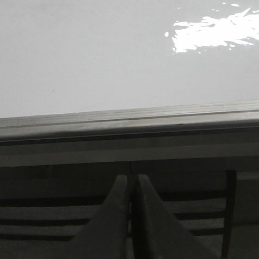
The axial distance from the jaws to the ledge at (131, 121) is 12.9 cm.
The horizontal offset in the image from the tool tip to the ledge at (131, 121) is 0.2 cm to the right.
